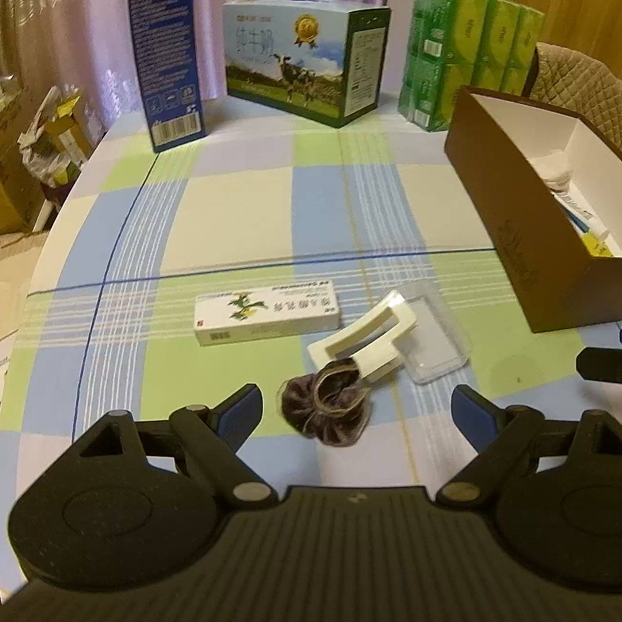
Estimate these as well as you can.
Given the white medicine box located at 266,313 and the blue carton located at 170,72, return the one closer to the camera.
white medicine box
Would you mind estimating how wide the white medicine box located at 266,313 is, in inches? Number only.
1.8
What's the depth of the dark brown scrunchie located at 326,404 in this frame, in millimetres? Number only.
233
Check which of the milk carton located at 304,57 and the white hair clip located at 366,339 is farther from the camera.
milk carton
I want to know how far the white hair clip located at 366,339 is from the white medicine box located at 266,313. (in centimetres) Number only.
8.8
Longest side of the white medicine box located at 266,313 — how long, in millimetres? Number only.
127
